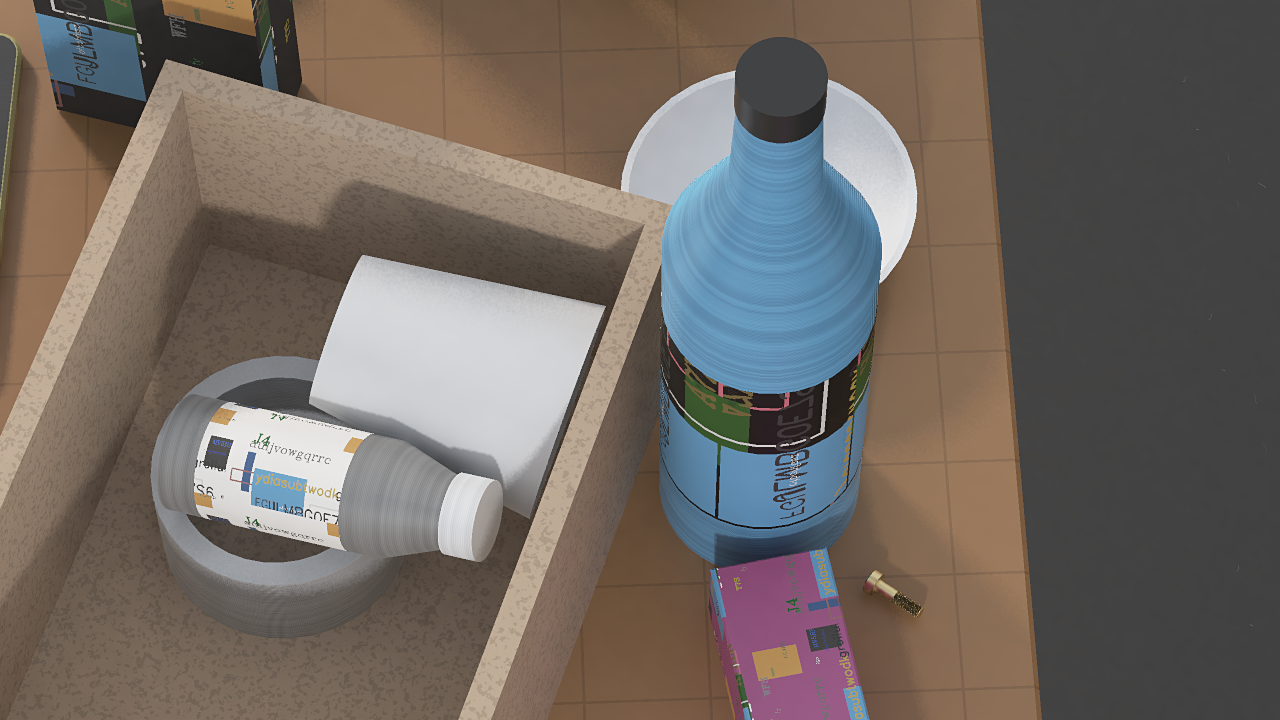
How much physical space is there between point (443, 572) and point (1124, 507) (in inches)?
42.61

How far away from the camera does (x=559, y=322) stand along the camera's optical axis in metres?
1.647

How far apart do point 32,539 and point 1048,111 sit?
51.91 inches

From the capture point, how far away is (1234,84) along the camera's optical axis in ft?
9.429

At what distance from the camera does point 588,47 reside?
1.829 metres

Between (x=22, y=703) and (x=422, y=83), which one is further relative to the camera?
(x=422, y=83)

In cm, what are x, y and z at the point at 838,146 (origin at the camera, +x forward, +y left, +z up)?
(179.7, -7.8, 8.4)

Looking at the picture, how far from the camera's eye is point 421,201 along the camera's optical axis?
1695 millimetres

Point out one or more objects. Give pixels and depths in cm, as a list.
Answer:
- bolt (890, 593): 171.1 cm

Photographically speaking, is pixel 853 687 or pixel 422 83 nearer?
pixel 853 687

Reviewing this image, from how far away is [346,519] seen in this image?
1.630 metres

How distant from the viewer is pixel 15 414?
161.9 cm

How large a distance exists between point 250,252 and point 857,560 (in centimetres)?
26.7

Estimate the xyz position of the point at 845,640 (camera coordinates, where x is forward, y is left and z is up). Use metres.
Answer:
(1.668, -0.075, -0.102)

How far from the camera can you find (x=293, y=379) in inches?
67.10

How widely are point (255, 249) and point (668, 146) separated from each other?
0.166m

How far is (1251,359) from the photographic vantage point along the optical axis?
278.5 cm

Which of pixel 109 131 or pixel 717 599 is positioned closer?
pixel 717 599
